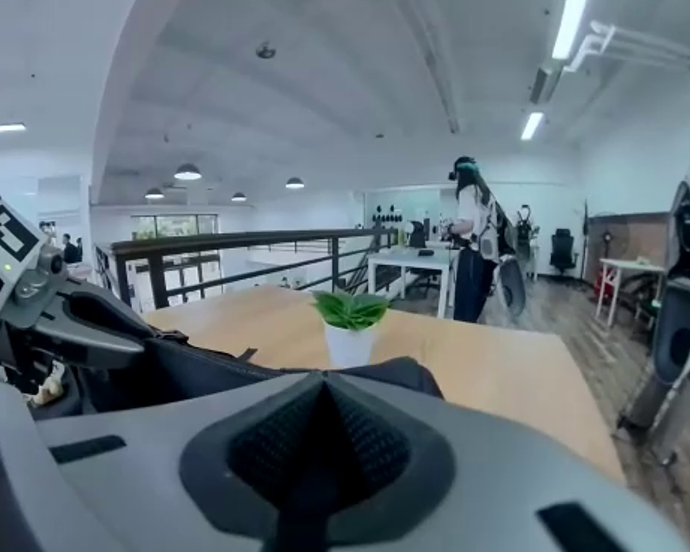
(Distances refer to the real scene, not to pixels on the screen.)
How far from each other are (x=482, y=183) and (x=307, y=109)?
405.9cm

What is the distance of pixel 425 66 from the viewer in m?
2.47

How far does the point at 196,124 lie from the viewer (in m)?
3.53

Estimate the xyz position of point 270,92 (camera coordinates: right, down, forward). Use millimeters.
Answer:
(-1291, -3315, 3201)

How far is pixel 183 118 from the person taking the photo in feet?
10.52

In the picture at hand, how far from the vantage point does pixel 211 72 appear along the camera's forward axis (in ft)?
7.77

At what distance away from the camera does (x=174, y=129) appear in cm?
339.8

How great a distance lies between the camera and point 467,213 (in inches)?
65.83

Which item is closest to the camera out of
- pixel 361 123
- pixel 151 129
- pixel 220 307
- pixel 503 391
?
pixel 503 391

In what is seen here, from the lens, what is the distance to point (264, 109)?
12.205 ft

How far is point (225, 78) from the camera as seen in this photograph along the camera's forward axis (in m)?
2.59

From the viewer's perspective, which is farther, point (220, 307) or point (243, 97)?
point (243, 97)

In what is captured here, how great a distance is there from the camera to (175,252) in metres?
0.82

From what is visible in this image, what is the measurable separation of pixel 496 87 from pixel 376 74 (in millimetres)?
2061

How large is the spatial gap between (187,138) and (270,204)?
2.70 m

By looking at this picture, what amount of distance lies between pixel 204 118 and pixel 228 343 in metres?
5.10

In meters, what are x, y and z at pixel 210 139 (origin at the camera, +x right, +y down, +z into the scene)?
(-3.103, -3.182, 4.203)

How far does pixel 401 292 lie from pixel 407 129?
14.084 feet

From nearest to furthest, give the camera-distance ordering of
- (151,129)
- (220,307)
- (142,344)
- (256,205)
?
(142,344) < (220,307) < (151,129) < (256,205)

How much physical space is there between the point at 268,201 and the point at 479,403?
643.6cm

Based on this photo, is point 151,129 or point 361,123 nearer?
point 151,129

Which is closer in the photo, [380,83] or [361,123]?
[380,83]

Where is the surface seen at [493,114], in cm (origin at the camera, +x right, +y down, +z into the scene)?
(313.4, -325.9, 360.9)
